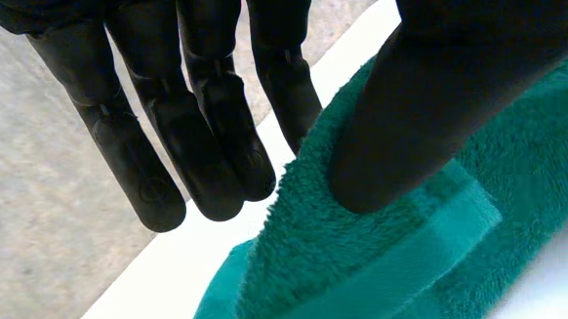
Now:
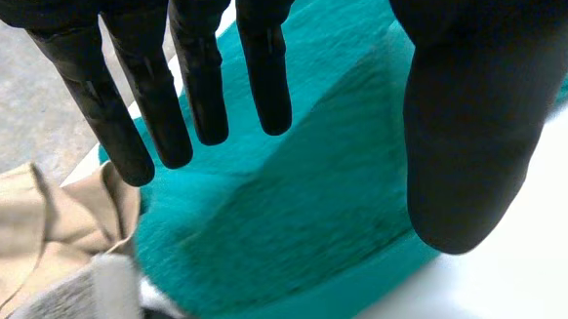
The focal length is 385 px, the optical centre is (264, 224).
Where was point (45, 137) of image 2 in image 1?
[102, 236]
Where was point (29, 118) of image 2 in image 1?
[89, 217]
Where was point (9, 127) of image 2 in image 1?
[68, 227]
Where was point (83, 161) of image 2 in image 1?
[137, 260]
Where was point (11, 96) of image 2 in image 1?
[74, 196]
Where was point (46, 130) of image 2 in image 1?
[104, 229]
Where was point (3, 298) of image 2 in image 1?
out of view
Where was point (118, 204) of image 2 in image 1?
out of view
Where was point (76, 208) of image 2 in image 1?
out of view
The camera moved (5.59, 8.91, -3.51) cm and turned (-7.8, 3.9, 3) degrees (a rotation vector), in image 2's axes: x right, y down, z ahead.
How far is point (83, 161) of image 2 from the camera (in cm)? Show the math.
In image 1: (137, 260)
Lens distortion: small
Corrected for the turn = (137, 260) rotated by (7.8, -3.9, -3) degrees = (109, 215)
Parallax in y = 215 - 161 = 54 px
Pixels from centre = 215 - 224 = -9 px
Depth = (focal length * move down - pixels from centre * move ahead) / parallax = (385 * 8.91 - (-9) * (-3.51)) / 54 = (3430.35 - 31.59) / 54 = 3398.76 / 54 = 62.9 cm
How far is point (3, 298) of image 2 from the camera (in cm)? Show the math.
In image 1: out of view, so can't triangulate
Depth by eye: about 20.9 cm
